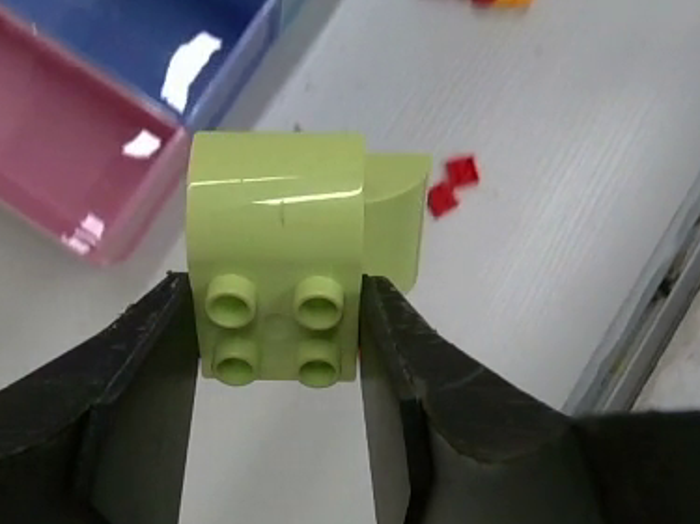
A string stretched from the point at (107, 250) to the point at (320, 265) would measure 22 centimeters.
Of the point at (154, 485) and the point at (409, 66), the one sitting further away is the point at (409, 66).
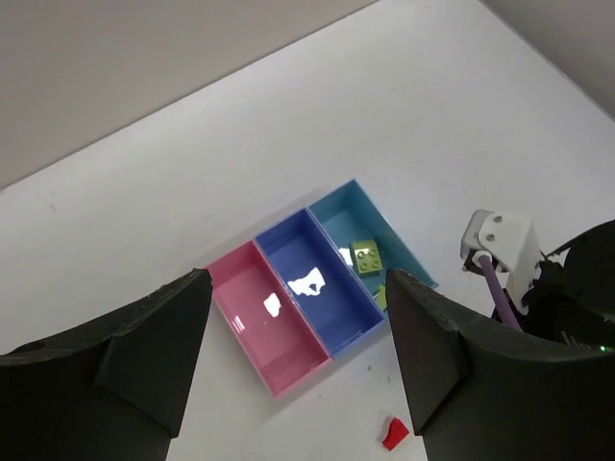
A string stretched from the point at (33, 177) to the point at (134, 347) would measure 59 centimeters.
Of the point at (599, 223) and the point at (165, 374), the one sitting further away is the point at (599, 223).
